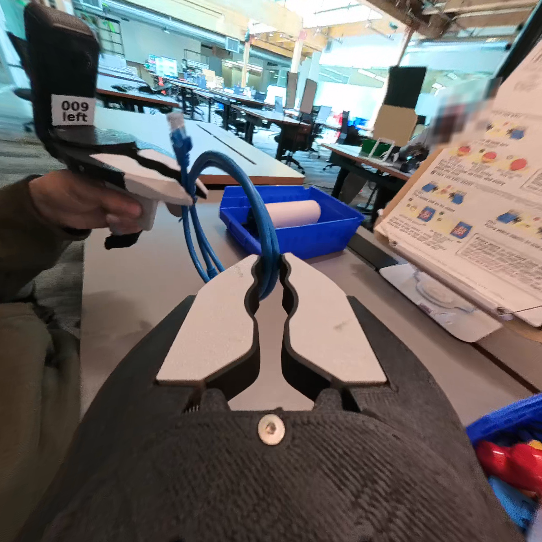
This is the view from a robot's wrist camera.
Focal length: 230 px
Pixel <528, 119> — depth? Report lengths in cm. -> 38 cm.
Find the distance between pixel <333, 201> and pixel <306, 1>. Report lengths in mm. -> 7140 mm.
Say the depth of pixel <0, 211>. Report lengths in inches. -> 10 in.
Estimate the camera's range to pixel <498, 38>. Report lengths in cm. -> 460 cm.
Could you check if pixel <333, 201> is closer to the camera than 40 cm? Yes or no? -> No.
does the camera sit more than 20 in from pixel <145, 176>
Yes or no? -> No.
